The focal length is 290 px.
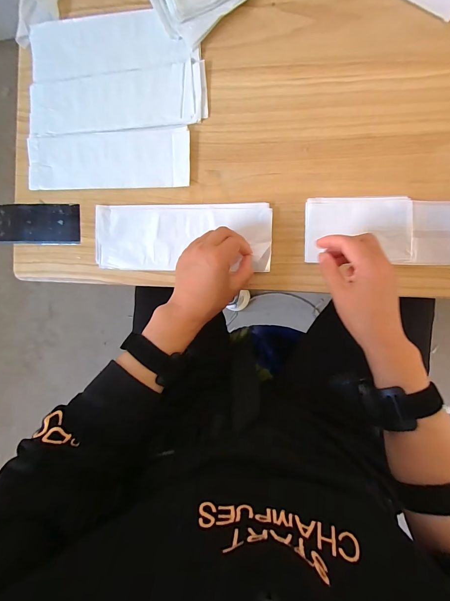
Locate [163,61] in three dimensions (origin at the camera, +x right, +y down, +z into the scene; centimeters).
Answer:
(-8.9, -34.7, 38.3)

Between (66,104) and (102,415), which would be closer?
(102,415)

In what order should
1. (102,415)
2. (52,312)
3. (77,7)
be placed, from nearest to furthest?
(102,415) → (77,7) → (52,312)

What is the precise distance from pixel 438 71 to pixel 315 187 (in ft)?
0.67

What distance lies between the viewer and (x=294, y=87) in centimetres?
35.1

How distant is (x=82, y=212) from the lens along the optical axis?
1.413ft

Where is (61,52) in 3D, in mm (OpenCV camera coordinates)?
(-245, -374, 404)

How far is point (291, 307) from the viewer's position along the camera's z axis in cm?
89.4

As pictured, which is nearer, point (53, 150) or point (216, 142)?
point (216, 142)

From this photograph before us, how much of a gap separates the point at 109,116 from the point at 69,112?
0.207 feet

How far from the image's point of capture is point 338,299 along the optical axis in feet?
0.96

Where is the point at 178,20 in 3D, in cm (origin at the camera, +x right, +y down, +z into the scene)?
(-6.1, -37.4, 34.5)

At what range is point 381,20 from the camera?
0.32 m

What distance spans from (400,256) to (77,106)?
50.4 cm

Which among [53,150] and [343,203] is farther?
[53,150]

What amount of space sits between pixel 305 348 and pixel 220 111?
357 mm

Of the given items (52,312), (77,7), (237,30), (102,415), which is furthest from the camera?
(52,312)

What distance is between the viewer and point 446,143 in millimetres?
330

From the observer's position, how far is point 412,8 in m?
0.32

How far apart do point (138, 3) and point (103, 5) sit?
0.06 m

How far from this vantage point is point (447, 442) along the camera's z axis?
248 mm

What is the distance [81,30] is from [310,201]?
426 millimetres

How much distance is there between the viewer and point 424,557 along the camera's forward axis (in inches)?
10.53
